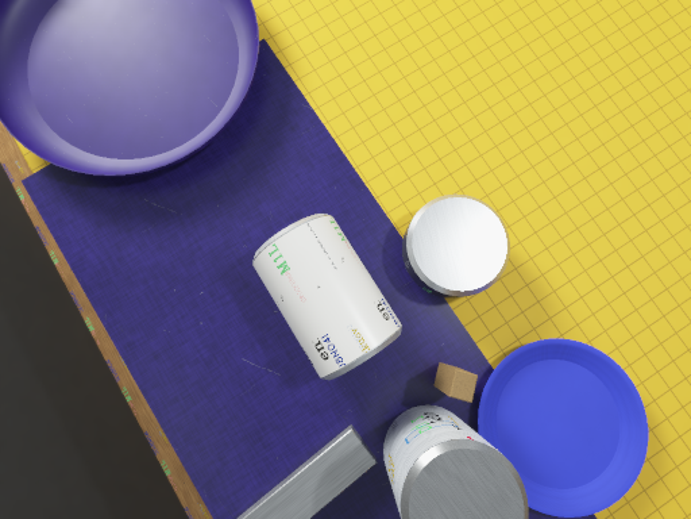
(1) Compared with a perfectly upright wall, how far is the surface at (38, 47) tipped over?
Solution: 90 deg
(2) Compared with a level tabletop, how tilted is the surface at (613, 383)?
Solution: 29 deg
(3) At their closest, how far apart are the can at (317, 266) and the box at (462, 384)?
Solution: 1.8in
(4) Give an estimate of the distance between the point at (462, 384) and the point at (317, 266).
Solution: 5.3in
